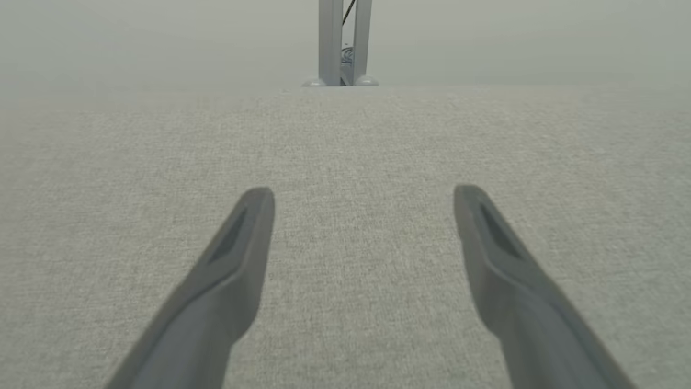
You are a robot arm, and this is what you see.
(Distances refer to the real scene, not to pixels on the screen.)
The spot at [261, 130] lies at a distance from the spot at [133, 97] of about 11.0cm.
The scene depth at the spot at [494, 165] is 25.8cm.
Of the two, the spot at [133, 97] and the spot at [387, 234], the farther is the spot at [133, 97].
The distance between the lens and the spot at [580, 53] is 65.4cm.
The estimated depth of the spot at [261, 130] from the camera is 28.8cm.
Going straight from the spot at [387, 234] to the spot at [580, 53] covers 60.6cm.
The segment joining the spot at [641, 143] and the spot at [357, 116] has a length of 19.2cm.
From where the picture was taken, the spot at [357, 116] is about 30.9cm away.
